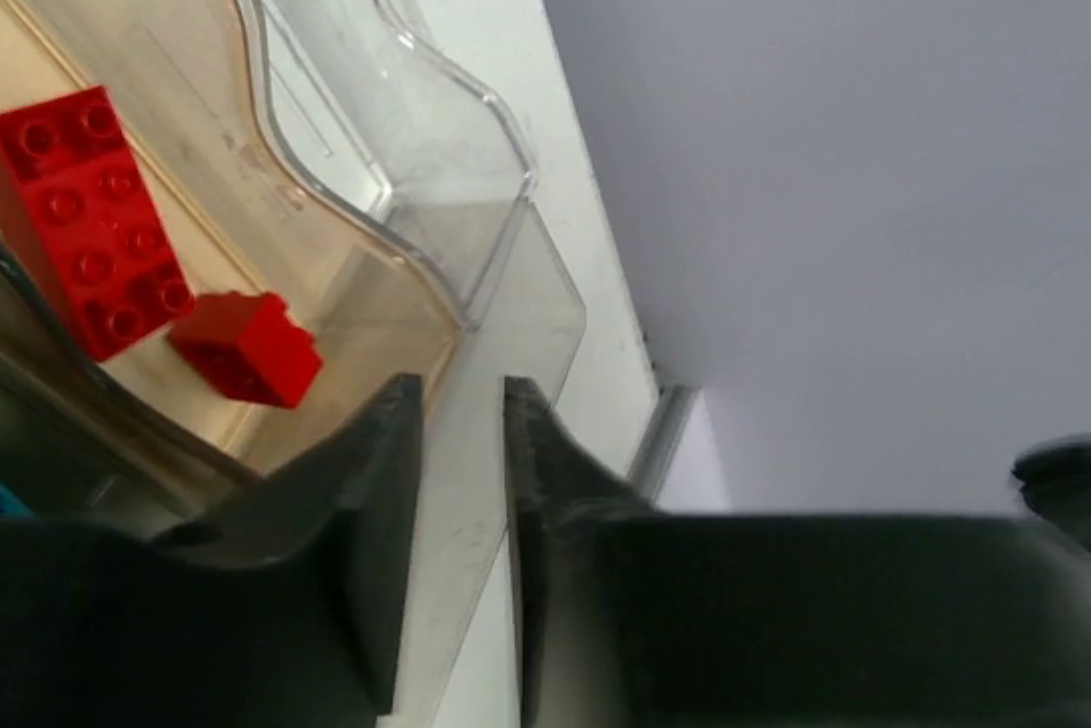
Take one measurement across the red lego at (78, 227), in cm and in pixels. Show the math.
Real size ≈ 6.1 cm
Edge pixels: (27, 107), (128, 344)
Size in pixels = sqrt((128 - 27)^2 + (344 - 107)^2) = 258 px
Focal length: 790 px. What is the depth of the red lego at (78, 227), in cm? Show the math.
Distance from the camera = focal length * real size / size in pixels = 790 * 6.1 / 258 = 18.7 cm
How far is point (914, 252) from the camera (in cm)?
50.3
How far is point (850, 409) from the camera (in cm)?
61.6
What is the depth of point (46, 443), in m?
0.208
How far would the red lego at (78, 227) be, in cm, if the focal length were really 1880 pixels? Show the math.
Distance from the camera = focal length * real size / size in pixels = 1880 * 6.1 / 258 = 44.4 cm
